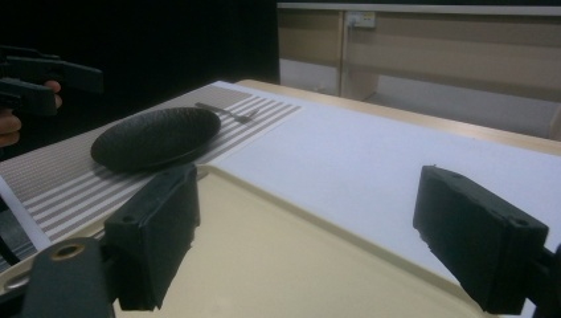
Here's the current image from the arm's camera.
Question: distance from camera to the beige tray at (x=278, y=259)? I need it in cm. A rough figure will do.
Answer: Roughly 28 centimeters.

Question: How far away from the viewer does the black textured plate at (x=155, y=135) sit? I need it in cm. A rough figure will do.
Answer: Depth: 52 centimeters.

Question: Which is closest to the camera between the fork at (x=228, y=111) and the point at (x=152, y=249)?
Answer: The point at (x=152, y=249) is nearer.

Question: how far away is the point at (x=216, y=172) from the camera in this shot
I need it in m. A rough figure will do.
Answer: The point at (x=216, y=172) sits about 0.40 meters away.

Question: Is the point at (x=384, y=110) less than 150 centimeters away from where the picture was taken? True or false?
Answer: True.

